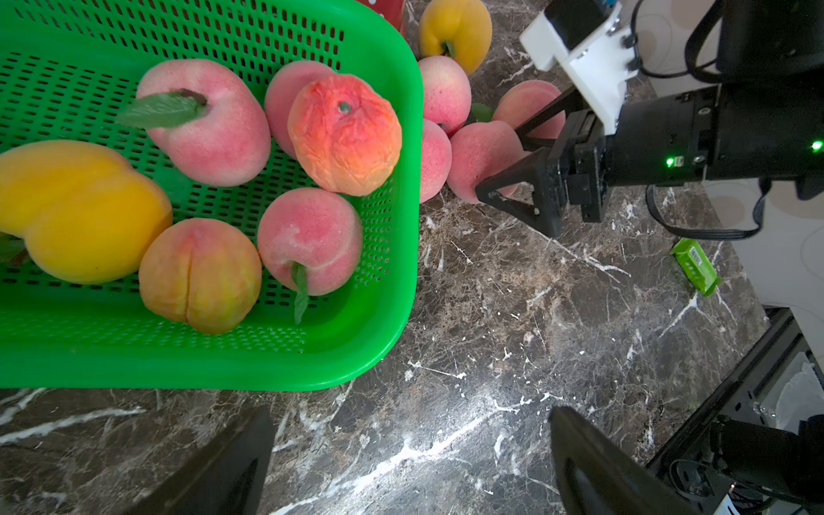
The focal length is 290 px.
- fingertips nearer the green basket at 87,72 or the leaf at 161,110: The leaf.
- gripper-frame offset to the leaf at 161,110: Left: 15.5 cm / up: 8.4 cm / forward: 13.8 cm.
